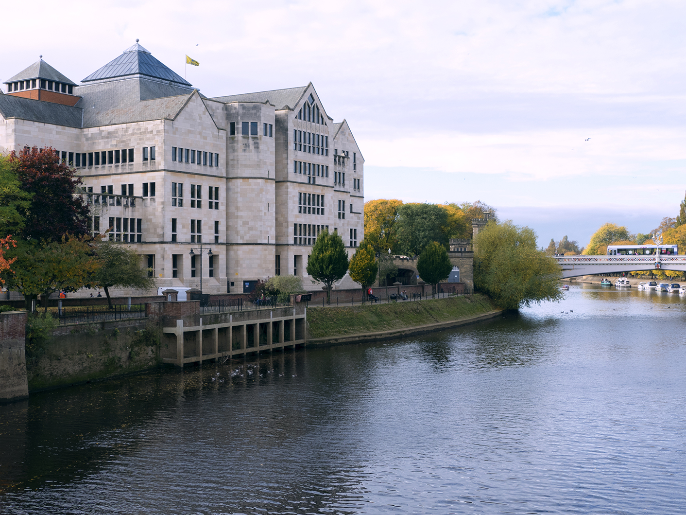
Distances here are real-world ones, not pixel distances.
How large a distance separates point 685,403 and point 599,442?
1290cm

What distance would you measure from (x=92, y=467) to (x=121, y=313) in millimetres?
28784

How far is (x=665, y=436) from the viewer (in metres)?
42.6

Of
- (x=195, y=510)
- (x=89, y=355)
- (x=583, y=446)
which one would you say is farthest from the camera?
(x=89, y=355)

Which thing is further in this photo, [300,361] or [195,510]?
[300,361]

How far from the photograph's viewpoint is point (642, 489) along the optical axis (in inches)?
1341

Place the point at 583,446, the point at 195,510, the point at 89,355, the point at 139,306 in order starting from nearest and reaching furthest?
the point at 195,510 → the point at 583,446 → the point at 89,355 → the point at 139,306

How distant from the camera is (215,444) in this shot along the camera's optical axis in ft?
135

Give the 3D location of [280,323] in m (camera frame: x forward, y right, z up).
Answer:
(79.54, -6.36, -6.62)

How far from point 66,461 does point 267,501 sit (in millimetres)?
11336

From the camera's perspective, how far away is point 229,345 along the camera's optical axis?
71.3 m

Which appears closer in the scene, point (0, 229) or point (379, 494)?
point (379, 494)

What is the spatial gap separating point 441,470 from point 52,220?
42399 millimetres

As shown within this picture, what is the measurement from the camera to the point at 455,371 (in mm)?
64643

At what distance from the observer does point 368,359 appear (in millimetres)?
71945

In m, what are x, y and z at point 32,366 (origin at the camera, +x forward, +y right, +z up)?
(52.93, -20.84, -7.34)

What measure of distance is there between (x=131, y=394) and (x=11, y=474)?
18.3 meters

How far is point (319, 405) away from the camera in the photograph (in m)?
51.0

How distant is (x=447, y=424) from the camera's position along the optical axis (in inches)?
1798

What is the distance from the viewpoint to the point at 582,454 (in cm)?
3927

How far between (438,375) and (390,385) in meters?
5.93

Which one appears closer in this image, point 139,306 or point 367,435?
point 367,435

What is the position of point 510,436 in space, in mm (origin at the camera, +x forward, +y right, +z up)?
(42926, 9106, -9696)
